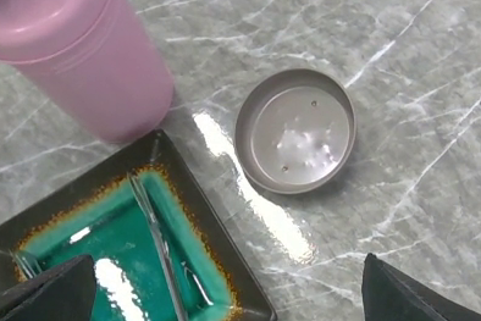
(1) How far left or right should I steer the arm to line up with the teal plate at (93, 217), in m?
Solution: Left by 0.135 m
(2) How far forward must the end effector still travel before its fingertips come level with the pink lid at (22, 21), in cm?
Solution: About 21.1 cm
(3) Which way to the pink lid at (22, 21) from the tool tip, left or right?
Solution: Left
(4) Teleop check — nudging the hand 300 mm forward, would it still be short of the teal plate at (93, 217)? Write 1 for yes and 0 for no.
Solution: 0
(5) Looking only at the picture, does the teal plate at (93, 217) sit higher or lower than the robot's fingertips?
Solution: Higher
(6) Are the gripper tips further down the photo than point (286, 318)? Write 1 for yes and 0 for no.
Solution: 0
